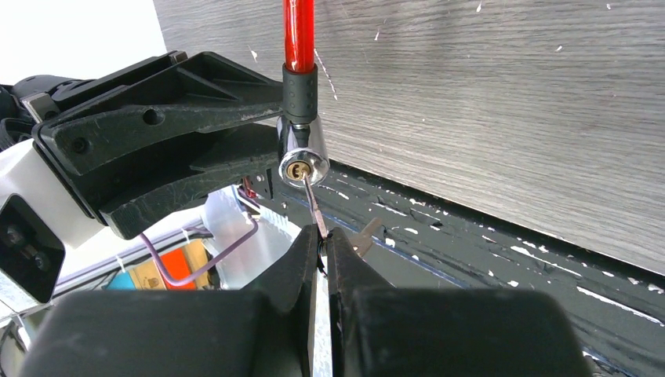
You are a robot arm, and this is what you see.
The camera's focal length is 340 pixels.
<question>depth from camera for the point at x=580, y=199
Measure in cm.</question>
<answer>Approximately 18.6 cm.</answer>
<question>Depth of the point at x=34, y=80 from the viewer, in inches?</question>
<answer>Approximately 8.9 in.</answer>
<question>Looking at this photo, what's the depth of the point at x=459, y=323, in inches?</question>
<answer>Approximately 1.3 in.</answer>
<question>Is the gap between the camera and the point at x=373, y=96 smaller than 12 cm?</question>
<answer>No.</answer>
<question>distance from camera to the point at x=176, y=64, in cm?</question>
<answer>Approximately 18.9 cm.</answer>
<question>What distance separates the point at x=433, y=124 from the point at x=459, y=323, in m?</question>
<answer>Approximately 0.227 m.</answer>
